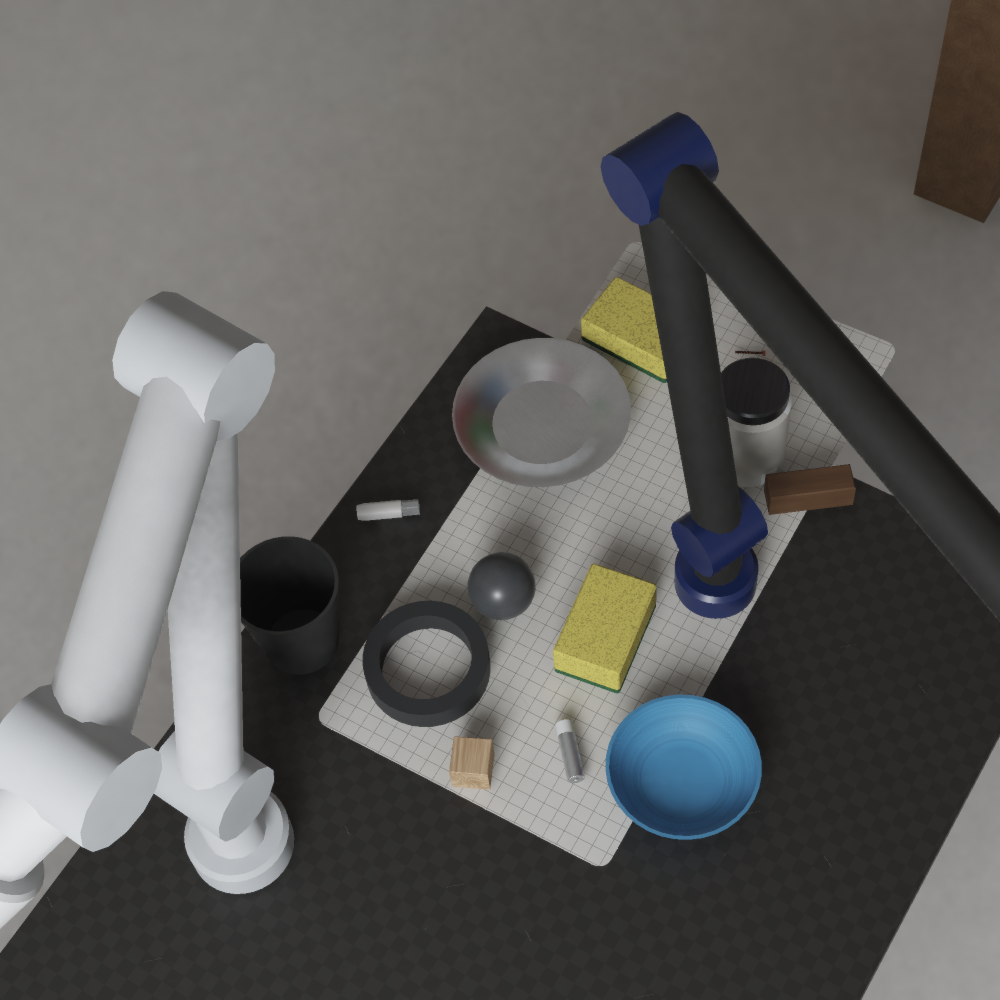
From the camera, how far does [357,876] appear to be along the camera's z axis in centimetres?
148.7

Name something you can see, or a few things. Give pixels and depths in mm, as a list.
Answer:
- sponge (625, 328): 1699 mm
- cup (290, 601): 1595 mm

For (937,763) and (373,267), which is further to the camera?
(373,267)

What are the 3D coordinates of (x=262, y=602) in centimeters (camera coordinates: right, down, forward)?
(-19.7, 8.5, 157.2)

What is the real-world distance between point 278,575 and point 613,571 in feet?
0.906

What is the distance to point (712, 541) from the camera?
1490 mm

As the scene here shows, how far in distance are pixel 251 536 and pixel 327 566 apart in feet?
4.001

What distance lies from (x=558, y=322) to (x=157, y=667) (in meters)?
0.798

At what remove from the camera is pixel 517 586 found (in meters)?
1.552

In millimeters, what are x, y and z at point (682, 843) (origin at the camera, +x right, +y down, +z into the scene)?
(143, 268, 1484)

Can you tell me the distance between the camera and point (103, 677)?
99.9 centimetres

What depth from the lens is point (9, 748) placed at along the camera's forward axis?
98.4cm

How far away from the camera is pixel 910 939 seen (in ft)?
7.782

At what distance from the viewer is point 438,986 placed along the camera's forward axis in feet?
4.718

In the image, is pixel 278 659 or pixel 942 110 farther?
pixel 942 110

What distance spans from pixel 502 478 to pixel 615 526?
0.106m

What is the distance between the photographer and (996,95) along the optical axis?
2.708 meters

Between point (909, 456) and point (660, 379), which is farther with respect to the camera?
point (660, 379)
